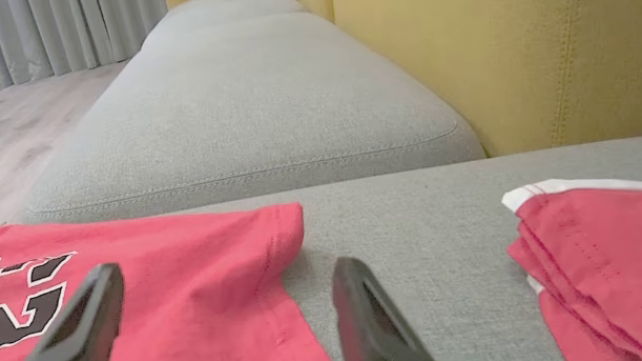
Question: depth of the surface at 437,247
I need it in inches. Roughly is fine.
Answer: 12

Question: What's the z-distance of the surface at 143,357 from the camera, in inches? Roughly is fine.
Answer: 8

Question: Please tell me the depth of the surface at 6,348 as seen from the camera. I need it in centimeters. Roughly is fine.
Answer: 23

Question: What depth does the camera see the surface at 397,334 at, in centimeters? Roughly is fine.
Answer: 9

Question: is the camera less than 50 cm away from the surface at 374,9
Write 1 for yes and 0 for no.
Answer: 0

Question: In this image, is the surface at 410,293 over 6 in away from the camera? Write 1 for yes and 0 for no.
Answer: 1

